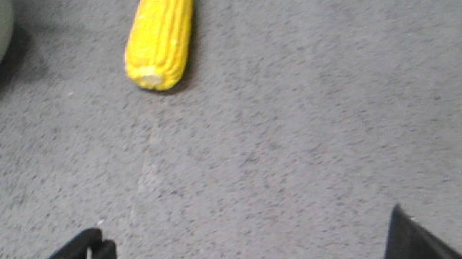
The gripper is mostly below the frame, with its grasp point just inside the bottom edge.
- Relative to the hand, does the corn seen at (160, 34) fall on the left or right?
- Confirmed: left.
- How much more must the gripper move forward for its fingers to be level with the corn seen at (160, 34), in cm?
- 28.9 centimeters in the pointing direction.
